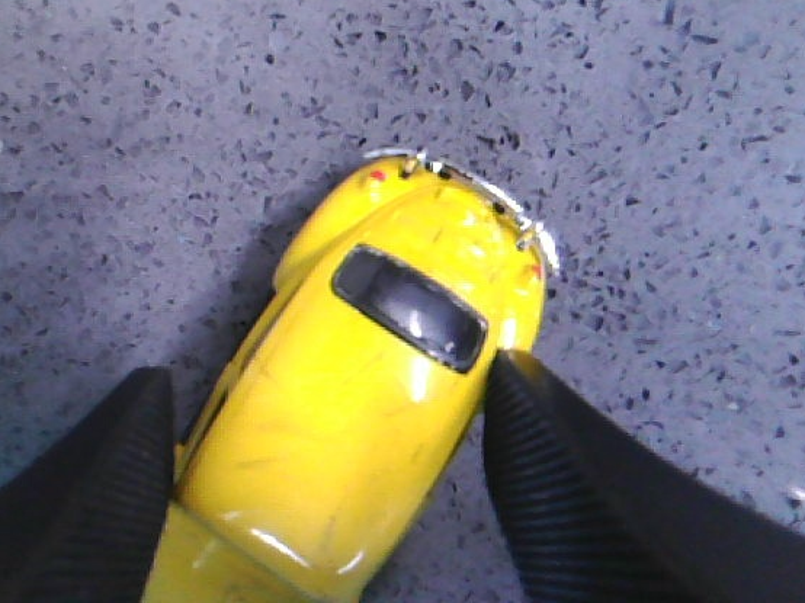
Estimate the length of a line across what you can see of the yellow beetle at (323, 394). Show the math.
Physical span ≈ 3.8 cm
Endpoints: (244, 342), (440, 473)
Apparent span = √((440 − 244)² + (473 − 342)²) = 236 px
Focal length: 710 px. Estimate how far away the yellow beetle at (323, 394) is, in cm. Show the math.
Depth = focal length × physical span / apparent span = 710 × 3.8 / 236 = 11.4 cm
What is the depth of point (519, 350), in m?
0.118
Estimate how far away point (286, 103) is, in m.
0.147
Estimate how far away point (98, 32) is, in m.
0.154
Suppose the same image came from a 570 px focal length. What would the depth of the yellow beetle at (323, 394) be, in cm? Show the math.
Depth = focal length × physical span / apparent span = 570 × 3.8 / 236 = 9.2 cm
